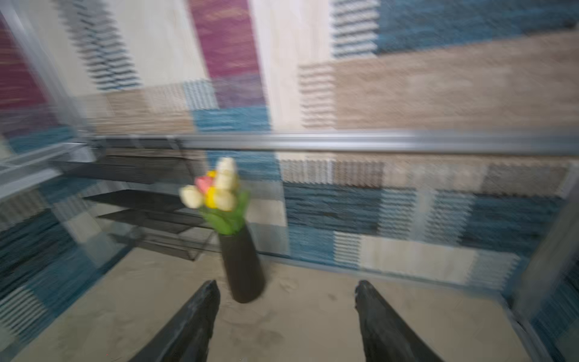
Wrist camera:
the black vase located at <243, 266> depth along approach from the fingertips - 28.5 cm
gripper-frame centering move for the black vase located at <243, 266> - left: 9.9 cm, then down: 30.5 cm
